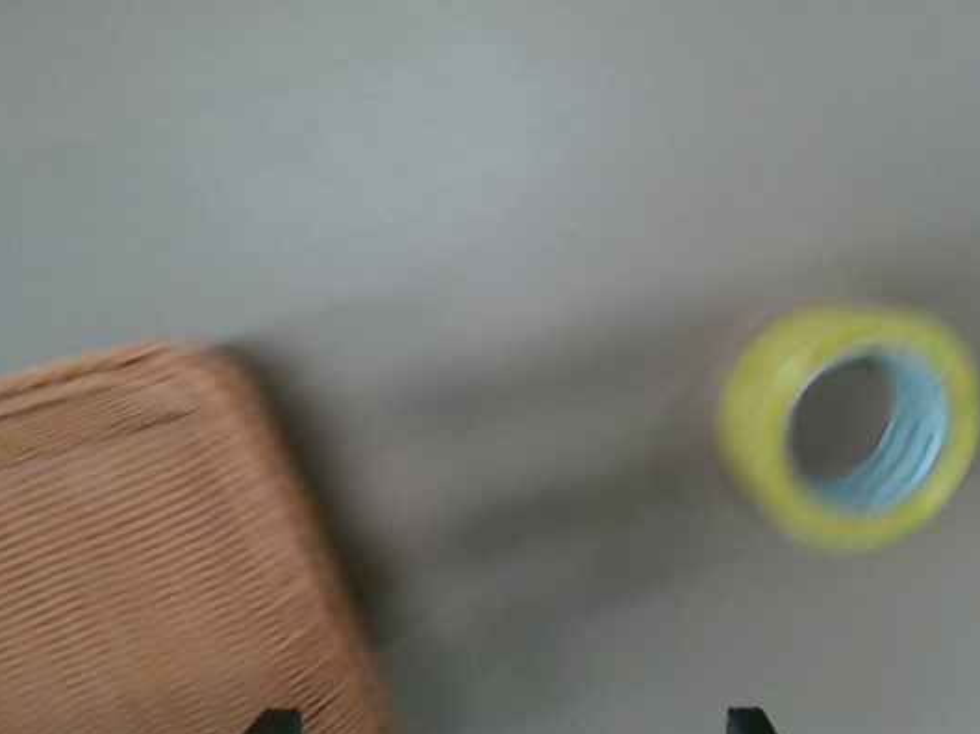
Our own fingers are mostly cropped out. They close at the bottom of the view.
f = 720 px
[request] Does the brown basket at (154, 594) sit on the left-hand side of the gripper in this picture? Write 1 for yes and 0 for no.
[reply] 1
